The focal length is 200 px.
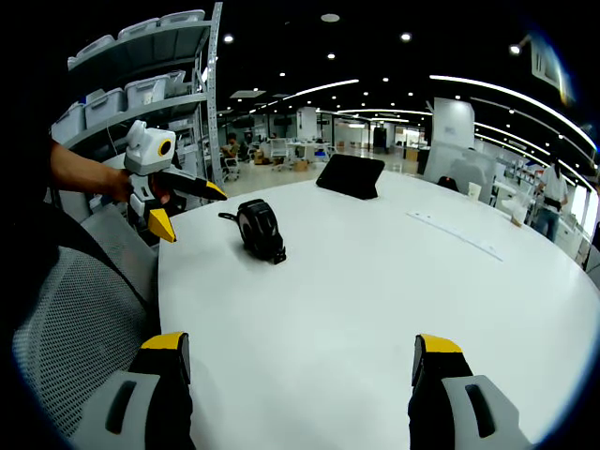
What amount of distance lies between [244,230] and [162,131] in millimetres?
216

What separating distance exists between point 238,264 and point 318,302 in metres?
0.15

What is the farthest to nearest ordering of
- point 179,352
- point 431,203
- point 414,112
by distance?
point 414,112 → point 431,203 → point 179,352

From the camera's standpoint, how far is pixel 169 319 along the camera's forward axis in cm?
20.4

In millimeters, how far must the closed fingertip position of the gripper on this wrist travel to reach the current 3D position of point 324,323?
92

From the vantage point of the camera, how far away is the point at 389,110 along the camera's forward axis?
4558mm

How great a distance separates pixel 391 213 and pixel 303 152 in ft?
14.73

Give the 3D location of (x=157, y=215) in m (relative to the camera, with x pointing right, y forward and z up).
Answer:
(-0.166, 0.183, 0.028)

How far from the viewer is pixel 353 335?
0.19 meters

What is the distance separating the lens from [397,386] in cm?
13.3

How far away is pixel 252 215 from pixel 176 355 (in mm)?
248

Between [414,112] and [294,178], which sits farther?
[414,112]

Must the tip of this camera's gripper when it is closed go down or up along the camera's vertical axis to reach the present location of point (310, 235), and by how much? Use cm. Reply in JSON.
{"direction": "up", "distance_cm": 6.8}

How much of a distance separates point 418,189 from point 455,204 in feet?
0.59

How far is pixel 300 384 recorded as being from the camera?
146 millimetres

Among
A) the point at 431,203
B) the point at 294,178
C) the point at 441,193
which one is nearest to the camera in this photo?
the point at 431,203

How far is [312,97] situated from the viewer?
4.78m

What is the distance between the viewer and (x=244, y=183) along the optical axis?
3.54 m

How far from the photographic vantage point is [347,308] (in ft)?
0.74

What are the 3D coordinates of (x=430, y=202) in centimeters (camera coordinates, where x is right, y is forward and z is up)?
(44.4, 57.7, 12.9)

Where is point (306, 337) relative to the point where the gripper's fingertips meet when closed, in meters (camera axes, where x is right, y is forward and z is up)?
(0.000, 0.068, -0.043)

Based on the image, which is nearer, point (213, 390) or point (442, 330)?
point (213, 390)

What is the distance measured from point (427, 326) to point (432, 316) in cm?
2.0

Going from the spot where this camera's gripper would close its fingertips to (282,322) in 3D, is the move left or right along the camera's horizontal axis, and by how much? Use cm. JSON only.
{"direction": "left", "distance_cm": 2.7}

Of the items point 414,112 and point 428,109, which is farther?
point 414,112

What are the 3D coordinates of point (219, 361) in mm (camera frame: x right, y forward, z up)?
(-85, 163, -125)

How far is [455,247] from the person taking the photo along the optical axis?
0.34 meters
